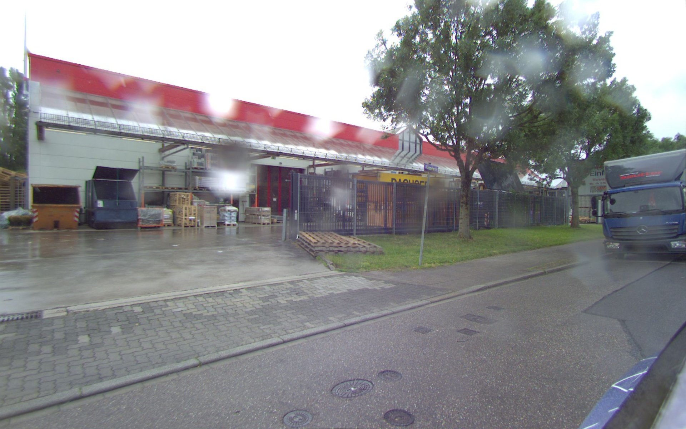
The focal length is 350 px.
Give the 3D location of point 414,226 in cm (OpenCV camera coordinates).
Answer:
(384, 80, 1784)

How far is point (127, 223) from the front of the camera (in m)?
18.0

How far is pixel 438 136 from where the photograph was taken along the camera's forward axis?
15.0 m

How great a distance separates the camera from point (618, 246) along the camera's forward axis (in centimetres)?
1219

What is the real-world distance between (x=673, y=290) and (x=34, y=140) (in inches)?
1044

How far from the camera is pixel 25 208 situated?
1906cm

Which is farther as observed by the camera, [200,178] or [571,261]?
[200,178]

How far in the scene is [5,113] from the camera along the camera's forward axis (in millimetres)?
76891

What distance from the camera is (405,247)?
491 inches

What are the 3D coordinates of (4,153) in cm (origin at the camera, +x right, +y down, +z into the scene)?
(-7020, -1143, 7459)

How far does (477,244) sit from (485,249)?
107cm

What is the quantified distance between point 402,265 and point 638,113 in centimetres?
2383

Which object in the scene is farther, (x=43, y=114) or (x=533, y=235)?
(x=533, y=235)

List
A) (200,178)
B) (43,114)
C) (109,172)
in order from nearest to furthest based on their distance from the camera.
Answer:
(43,114), (109,172), (200,178)

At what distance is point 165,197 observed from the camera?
2340 cm

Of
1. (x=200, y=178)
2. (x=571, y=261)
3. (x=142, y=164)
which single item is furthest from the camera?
(x=200, y=178)

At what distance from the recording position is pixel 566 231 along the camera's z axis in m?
22.1

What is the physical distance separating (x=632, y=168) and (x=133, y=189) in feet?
82.6

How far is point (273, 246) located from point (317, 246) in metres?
2.33

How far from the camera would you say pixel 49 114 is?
771 inches

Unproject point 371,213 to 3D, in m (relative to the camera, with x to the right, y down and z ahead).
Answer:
(1.49, 0.13, 15.83)

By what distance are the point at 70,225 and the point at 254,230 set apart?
34.3ft

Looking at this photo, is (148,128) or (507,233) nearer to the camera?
(507,233)
